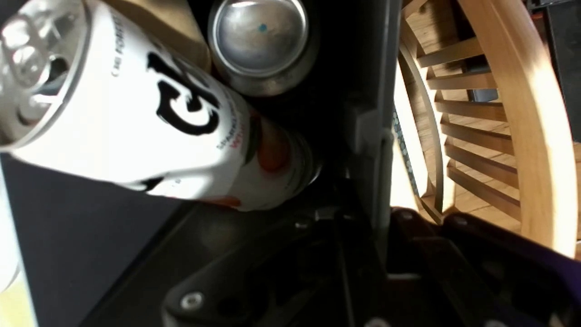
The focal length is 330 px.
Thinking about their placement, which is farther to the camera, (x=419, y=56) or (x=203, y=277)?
(x=419, y=56)

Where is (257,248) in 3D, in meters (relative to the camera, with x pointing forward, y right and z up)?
(0.106, -0.012, -0.027)

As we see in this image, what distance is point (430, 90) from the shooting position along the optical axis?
2.163 feet

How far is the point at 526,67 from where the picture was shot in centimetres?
33.4

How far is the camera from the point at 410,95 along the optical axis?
78.0 centimetres

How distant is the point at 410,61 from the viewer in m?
0.663

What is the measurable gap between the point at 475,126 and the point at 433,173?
29.6cm

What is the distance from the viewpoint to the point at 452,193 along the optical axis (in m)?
0.697

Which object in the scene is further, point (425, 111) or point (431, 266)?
point (425, 111)

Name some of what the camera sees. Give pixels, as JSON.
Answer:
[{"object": "white can", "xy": [182, 117]}, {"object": "silver can", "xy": [261, 41]}]

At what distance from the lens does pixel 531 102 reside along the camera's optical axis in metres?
0.348

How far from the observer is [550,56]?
0.458m

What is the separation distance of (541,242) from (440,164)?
1.062 feet

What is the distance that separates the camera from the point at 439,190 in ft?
2.383

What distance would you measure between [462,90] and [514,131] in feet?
0.503

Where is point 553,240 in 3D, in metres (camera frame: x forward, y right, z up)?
(0.377, 0.294, -0.086)

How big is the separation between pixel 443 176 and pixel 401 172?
25.4 centimetres

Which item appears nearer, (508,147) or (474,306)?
(474,306)
